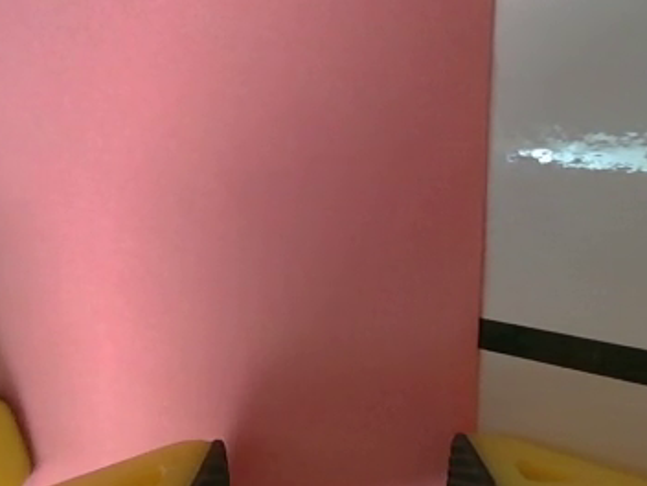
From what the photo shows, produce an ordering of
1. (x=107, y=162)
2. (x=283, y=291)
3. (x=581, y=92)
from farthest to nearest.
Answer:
1. (x=107, y=162)
2. (x=283, y=291)
3. (x=581, y=92)

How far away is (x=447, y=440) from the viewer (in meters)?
0.095

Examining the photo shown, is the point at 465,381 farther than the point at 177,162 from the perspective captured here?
No

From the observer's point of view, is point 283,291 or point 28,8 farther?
point 28,8

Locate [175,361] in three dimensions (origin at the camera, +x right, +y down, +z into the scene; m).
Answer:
(-0.024, 0.019, 0.121)

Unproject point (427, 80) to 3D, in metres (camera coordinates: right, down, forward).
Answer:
(0.013, -0.020, 0.087)

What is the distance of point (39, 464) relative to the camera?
0.140m

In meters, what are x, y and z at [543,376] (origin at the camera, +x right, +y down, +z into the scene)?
(0.026, 0.016, 0.087)

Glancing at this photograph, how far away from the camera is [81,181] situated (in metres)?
0.138

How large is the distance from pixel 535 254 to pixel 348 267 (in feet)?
0.082

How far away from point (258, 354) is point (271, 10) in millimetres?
50

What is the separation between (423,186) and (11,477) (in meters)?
0.082

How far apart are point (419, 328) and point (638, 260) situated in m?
0.028

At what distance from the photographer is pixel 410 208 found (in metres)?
0.092

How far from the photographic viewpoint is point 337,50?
94 mm

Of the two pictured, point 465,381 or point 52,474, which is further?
point 52,474

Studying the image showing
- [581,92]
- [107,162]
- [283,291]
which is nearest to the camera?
[581,92]

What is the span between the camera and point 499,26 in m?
0.083

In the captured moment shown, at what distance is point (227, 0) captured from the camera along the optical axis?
0.104 m

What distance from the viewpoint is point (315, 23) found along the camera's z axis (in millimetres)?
95

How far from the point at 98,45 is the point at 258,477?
0.255ft

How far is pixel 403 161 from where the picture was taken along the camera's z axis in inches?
3.58
